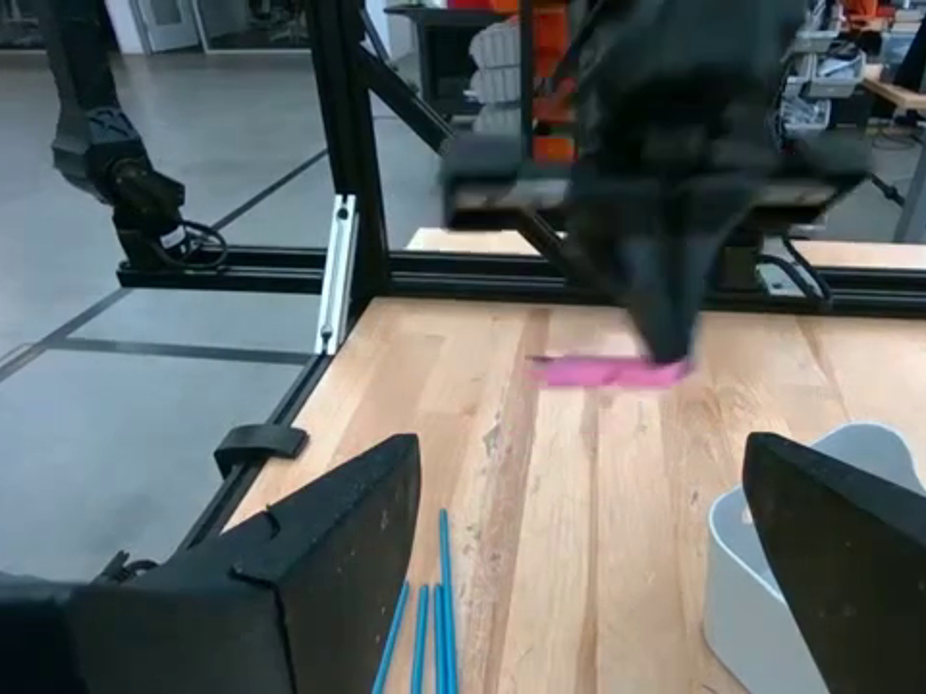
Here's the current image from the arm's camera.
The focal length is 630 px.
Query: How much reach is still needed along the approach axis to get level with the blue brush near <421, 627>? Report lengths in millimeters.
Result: 160mm in the pointing direction.
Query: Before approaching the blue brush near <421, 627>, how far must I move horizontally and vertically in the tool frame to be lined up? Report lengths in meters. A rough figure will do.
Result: Shift 0.06m to the left and 0.20m down.
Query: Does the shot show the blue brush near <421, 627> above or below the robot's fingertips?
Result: The blue brush near <421, 627> appears below the robot's fingertips in the shot.
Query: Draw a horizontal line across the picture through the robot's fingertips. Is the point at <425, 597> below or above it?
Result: The point at <425, 597> appears below the robot's fingertips in the picture.
